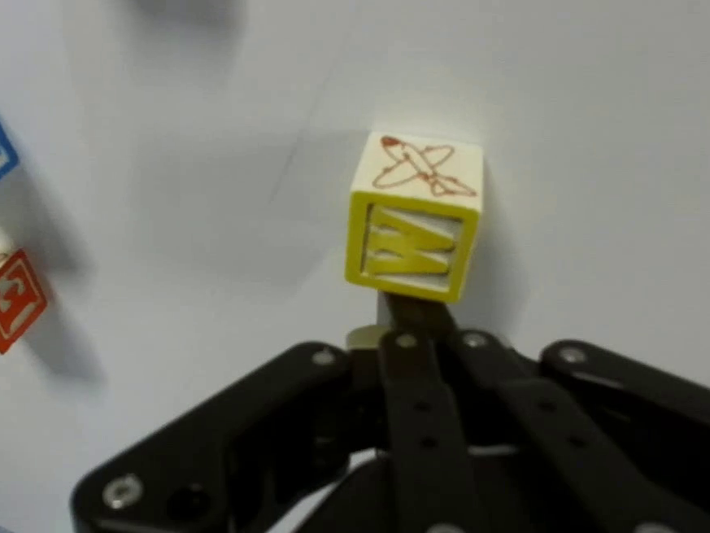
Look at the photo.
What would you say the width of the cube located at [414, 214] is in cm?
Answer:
3.1 cm.
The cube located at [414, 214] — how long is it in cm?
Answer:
4.4 cm.
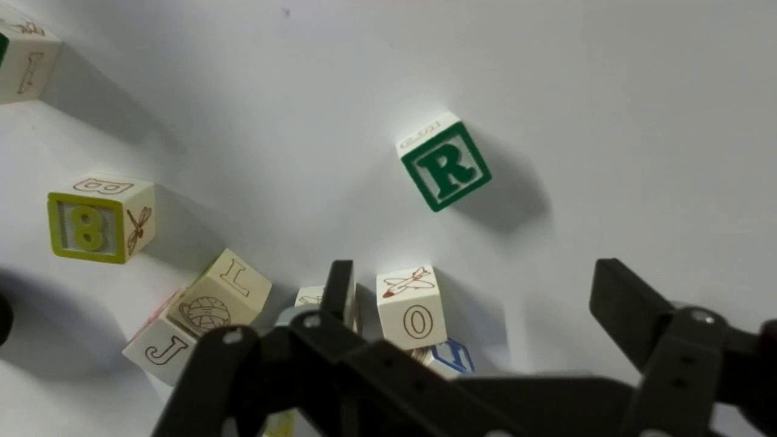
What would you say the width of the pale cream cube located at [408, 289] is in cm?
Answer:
3.1 cm.
